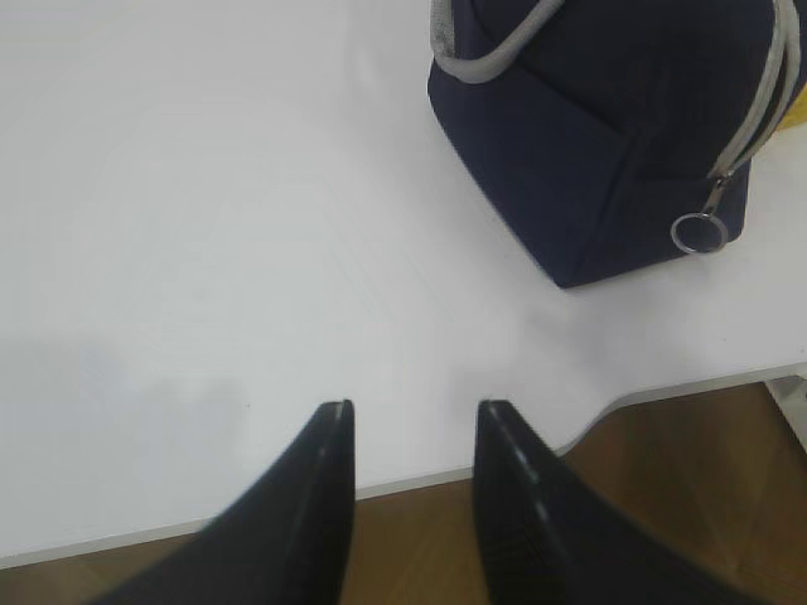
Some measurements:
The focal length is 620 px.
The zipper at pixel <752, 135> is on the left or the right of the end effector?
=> right
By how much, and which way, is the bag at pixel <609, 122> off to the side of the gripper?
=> right 10.3 cm
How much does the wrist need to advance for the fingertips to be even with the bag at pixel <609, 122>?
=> around 23.5 cm
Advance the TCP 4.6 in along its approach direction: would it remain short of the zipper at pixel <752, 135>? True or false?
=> true
